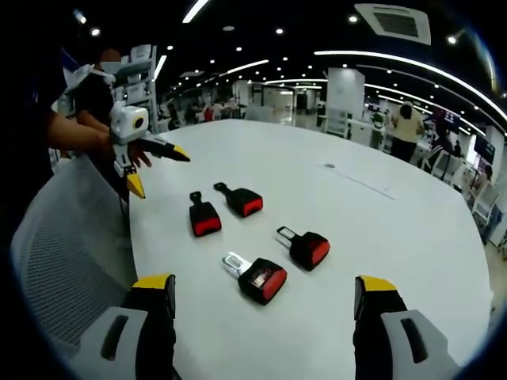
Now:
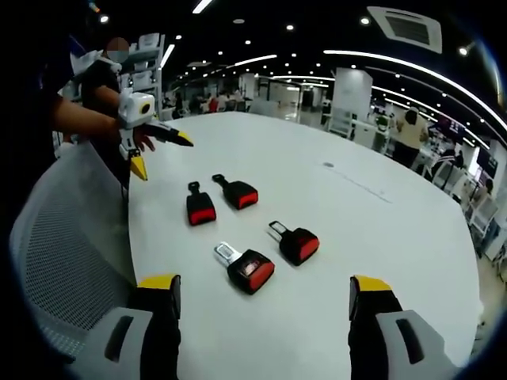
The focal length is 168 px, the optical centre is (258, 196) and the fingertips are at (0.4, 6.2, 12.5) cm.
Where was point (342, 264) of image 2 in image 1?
[351, 265]
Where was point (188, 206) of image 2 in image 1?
[191, 217]
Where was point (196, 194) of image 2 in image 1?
[198, 204]
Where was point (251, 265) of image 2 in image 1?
[263, 274]
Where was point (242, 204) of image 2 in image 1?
[246, 212]
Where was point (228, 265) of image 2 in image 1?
[238, 276]
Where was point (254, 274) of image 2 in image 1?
[267, 283]
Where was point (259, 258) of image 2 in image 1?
[270, 266]
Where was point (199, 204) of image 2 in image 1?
[202, 214]
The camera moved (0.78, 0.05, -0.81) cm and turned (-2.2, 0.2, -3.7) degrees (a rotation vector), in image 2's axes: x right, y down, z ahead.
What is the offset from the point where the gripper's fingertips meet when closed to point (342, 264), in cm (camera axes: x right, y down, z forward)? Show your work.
Same point in image 1: (351, 265)
Lens distortion: too large to triangulate
Estimated depth ~ 23.3 cm
Right of the camera ~ 13.6 cm
Down from the camera ~ 11.1 cm
Offset = (right, down, depth) - fingertips = (13.6, 11.1, 23.3) - (0.4, 6.2, 12.5) = (13.2, 4.9, 10.8) cm
Between the fingers? no
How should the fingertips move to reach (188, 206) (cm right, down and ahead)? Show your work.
Same point in image 1: (191, 217)
Lens distortion: small
Without the rotation = (191, 217) rotated by (2.2, -0.2, 3.7) degrees = (190, 206)
Parallax in x = 190 - 188 = 2 px, too small to triangulate
Estimated depth ~ 29.3 cm
Right of the camera ~ -13.2 cm
Down from the camera ~ 1.8 cm
Offset = (right, down, depth) - fingertips = (-13.2, 1.8, 29.3) - (0.4, 6.2, 12.5) = (-13.6, -4.4, 16.8) cm
Between the fingers? no
